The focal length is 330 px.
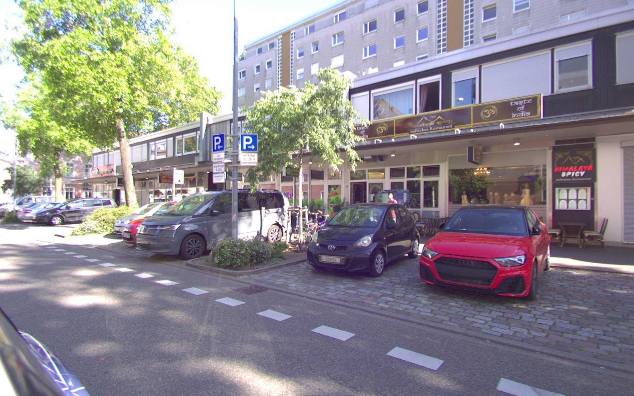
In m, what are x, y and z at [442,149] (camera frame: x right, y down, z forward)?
(5.30, -1.86, 13.38)

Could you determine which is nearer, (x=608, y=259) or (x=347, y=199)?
(x=608, y=259)

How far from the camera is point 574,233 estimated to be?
1071 centimetres

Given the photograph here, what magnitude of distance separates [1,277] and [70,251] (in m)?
4.44

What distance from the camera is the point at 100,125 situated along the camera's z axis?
657 inches

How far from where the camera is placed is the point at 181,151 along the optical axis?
27290 mm

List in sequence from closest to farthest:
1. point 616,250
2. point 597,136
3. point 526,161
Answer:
point 616,250
point 597,136
point 526,161

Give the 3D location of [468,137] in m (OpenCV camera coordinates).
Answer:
(5.16, -1.91, 10.88)

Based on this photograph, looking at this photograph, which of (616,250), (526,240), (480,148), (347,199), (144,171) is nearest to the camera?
(526,240)

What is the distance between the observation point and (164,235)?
8480 mm

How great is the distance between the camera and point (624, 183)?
32.8ft

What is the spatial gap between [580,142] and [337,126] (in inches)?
310

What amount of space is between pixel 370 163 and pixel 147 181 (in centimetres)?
2282

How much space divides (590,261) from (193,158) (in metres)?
23.7

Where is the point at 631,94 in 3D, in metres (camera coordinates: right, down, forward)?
(9.66, -3.00, 9.96)

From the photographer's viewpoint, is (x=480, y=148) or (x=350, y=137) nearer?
(x=350, y=137)

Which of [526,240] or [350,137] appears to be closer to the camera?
[526,240]

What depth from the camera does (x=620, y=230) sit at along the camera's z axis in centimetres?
1001

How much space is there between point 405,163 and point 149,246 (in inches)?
412

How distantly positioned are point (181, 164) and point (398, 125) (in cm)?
1941

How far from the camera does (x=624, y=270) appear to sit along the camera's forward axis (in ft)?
22.0

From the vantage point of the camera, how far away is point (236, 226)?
32.6ft

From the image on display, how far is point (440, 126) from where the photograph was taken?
37.6 feet
